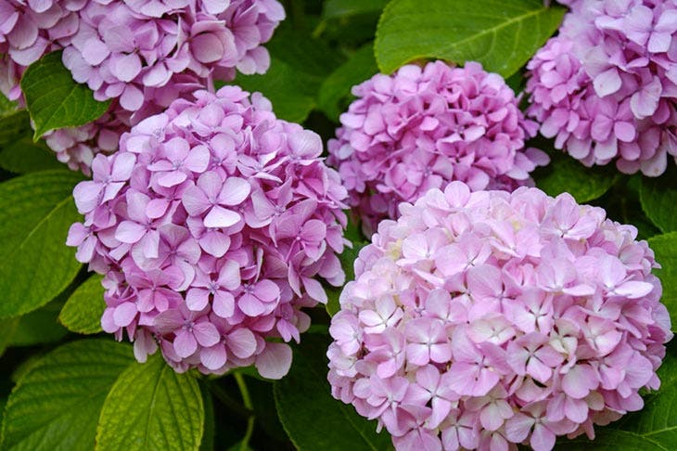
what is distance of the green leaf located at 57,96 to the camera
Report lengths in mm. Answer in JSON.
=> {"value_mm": 888}
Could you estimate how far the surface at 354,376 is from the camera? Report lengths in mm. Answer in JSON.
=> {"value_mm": 746}
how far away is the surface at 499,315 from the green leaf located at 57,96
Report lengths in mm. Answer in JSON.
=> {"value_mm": 322}
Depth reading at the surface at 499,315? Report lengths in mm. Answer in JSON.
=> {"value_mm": 706}
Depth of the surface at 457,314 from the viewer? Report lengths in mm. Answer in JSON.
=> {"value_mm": 715}
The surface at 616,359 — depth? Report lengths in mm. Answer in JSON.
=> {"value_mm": 709}
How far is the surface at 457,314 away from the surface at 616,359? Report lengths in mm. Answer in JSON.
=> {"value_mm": 76}
